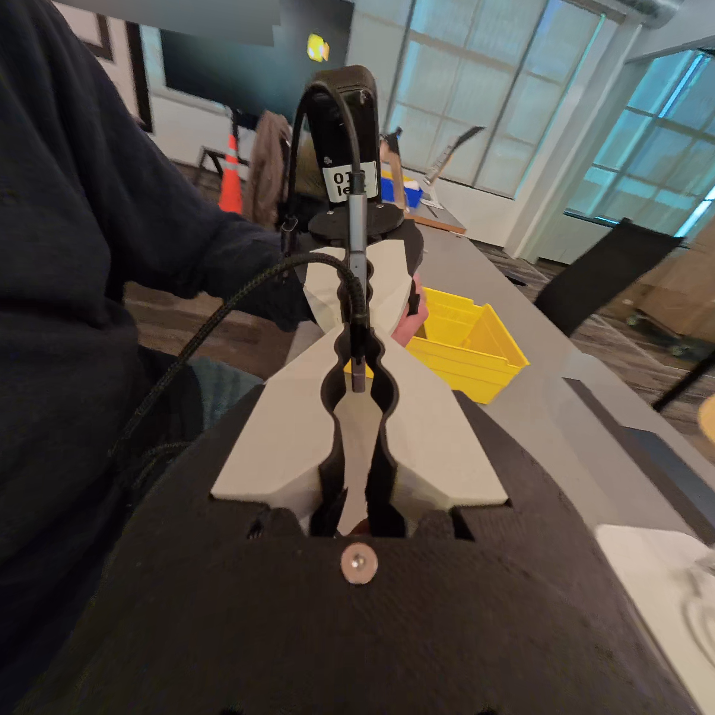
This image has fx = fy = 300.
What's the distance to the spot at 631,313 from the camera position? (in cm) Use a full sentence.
The spot at 631,313 lies at roughly 349 centimetres from the camera.
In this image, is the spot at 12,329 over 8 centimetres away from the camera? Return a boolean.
True
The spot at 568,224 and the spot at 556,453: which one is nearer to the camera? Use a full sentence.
Between the spot at 568,224 and the spot at 556,453, the one more in the foreground is the spot at 556,453.
